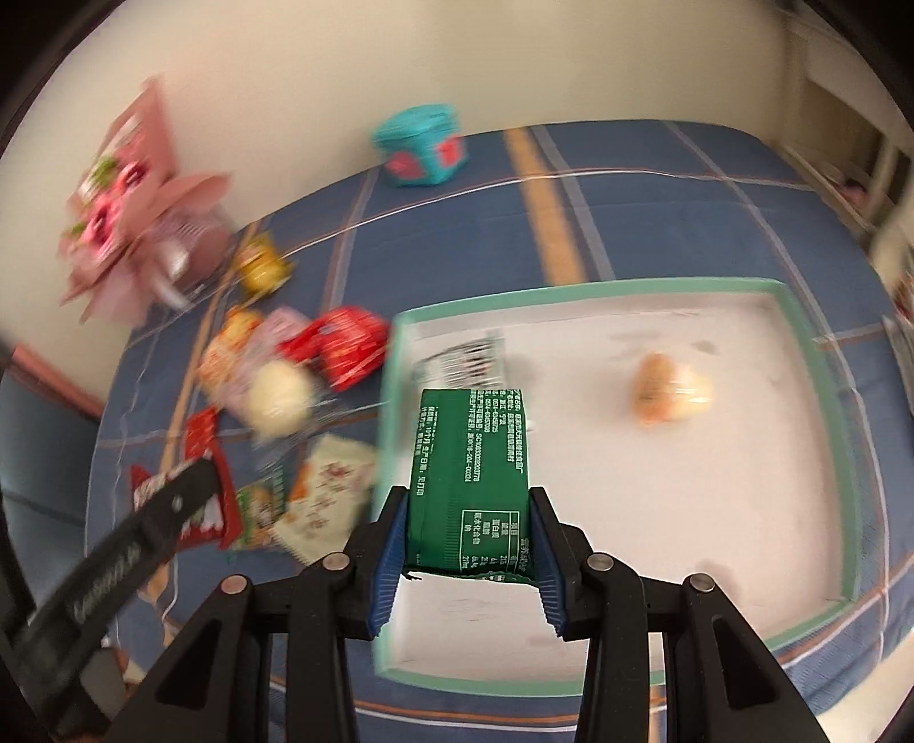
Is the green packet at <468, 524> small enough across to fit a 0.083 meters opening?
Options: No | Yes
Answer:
Yes
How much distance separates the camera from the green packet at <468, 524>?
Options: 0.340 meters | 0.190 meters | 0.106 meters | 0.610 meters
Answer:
0.106 meters
